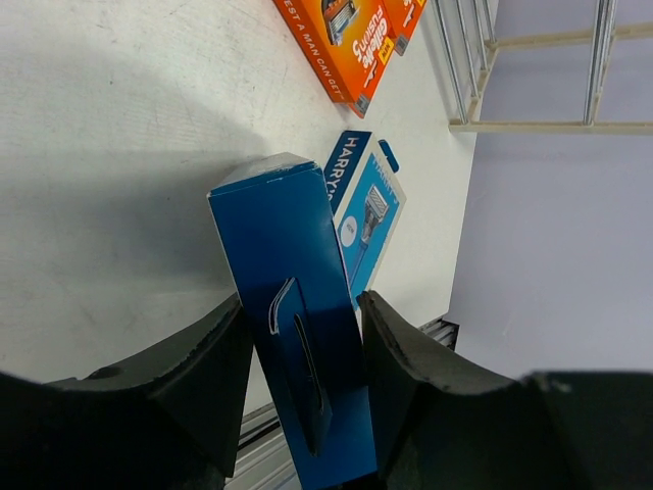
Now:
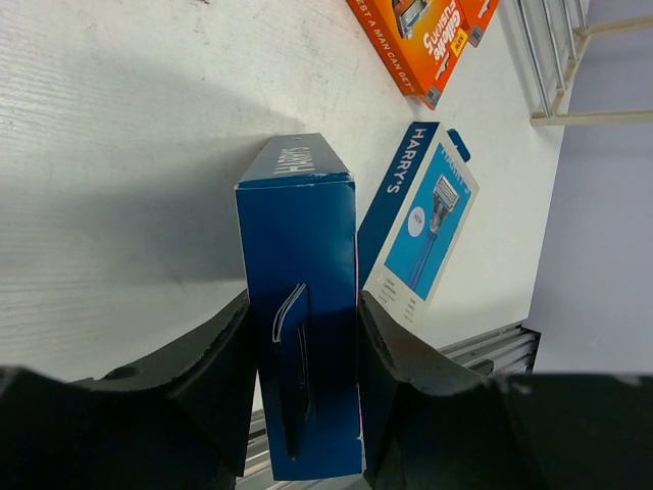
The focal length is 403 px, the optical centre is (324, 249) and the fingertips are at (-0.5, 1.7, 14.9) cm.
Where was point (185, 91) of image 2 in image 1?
[93, 94]
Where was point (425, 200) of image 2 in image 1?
[358, 210]
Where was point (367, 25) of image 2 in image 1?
[296, 28]
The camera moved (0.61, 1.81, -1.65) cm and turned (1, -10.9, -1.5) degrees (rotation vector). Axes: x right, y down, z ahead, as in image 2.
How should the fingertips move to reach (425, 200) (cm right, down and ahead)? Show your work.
Same point in image 1: (358, 210)
Lens distortion: small
Corrected for the turn = (358, 210) rotated by (-1, 10.9, 1.5) degrees = (438, 218)
Parallax in y = 218 − 200 = 18 px
Pixels from centre = 218 − 249 = -31 px
Depth = (focal length × move down − pixels from centre × move ahead) / parallax = (403 × 1.81 − (-31) × (-1.65)) / 18 = (729.43 − 51.15) / 18 = 678.28 / 18 = 37.7 cm
Right of the camera = (x − centre x) × depth / focal length = (425 − 324) × 37.7 / 403 = 9.4 cm
Down from the camera = (y − centre y) × depth / focal length = (200 − 249) × 37.7 / 403 = -4.6 cm
From the fingertips = (right, down, depth) − fingertips = (9.4, -4.6, 37.7) − (-0.5, 1.7, 14.9) = (9.9, -6.3, 22.8) cm
Would closing now pinch that exact spot? no
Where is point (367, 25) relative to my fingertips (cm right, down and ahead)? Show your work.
Same point in image 1: (296, 28)
Lens distortion: small, but the shift is too small to rely on once the turn is undone
Estimated depth ≈ 32.4 cm
Right of the camera ≈ 3.5 cm
Down from the camera ≈ -18.3 cm
From the fingertips = (right, down, depth) − fingertips = (3.5, -18.3, 32.4) − (-0.5, 1.7, 14.9) = (4.0, -20.0, 17.5) cm
Would closing now pinch that exact spot? no
